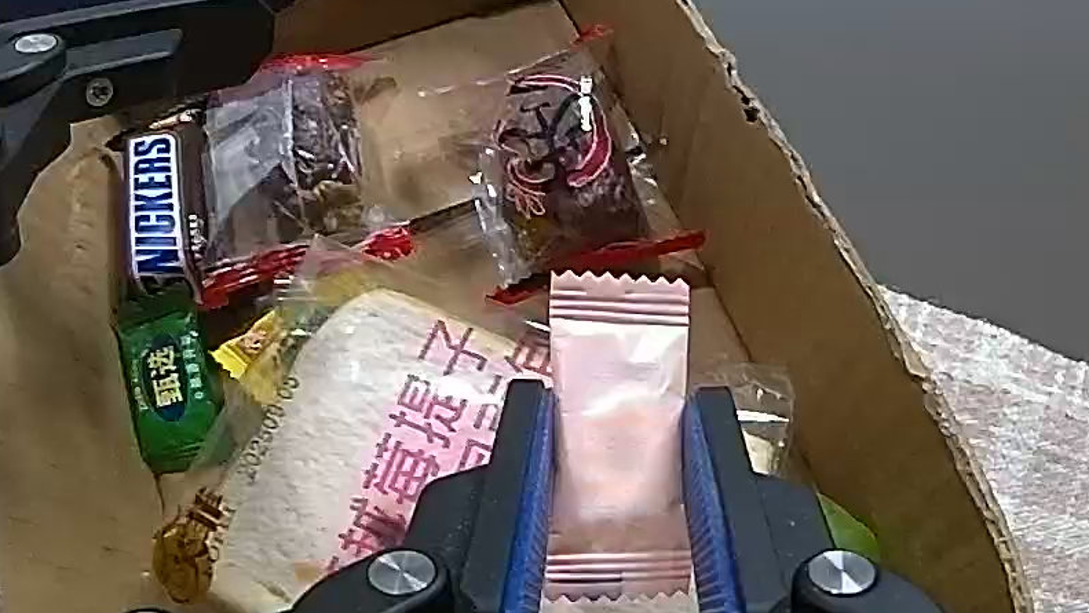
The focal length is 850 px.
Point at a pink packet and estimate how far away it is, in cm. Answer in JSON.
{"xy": [614, 328], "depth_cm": 12.9}
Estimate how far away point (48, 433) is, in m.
0.152
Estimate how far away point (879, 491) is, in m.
0.152
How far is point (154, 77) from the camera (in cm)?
12.3
